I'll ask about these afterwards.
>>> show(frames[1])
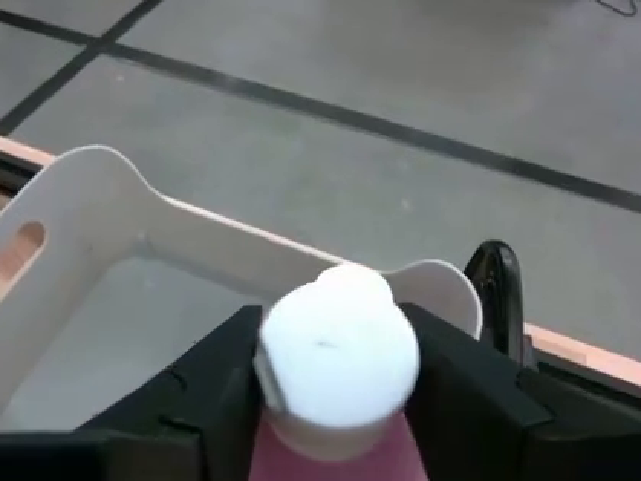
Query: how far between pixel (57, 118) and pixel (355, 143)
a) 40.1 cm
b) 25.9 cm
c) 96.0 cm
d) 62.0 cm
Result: c)
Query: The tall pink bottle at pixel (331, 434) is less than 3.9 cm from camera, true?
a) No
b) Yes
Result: a)
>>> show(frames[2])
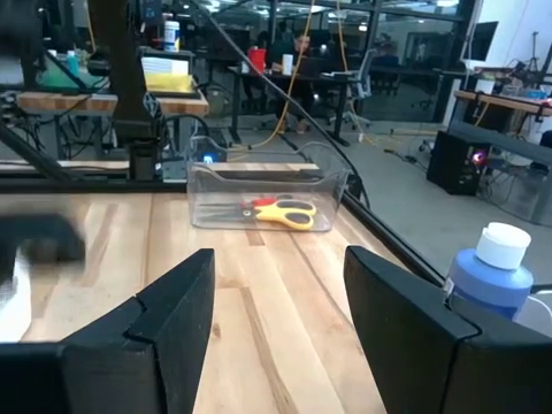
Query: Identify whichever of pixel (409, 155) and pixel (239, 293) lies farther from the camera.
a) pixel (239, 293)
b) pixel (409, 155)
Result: b)
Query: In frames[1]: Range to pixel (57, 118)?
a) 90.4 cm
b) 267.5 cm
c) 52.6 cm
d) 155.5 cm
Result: d)
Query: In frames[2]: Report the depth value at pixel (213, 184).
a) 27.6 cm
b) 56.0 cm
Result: b)
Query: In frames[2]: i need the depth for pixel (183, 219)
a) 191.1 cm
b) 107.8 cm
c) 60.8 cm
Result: c)
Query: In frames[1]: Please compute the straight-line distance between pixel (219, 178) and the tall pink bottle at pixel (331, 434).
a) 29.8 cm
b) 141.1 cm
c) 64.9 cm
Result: b)
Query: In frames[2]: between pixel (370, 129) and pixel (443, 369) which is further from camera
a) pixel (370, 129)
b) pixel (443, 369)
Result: a)
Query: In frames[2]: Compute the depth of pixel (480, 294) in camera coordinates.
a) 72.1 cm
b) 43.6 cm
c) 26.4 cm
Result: c)
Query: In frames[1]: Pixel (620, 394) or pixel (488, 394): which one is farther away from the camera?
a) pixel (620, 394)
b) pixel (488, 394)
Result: a)
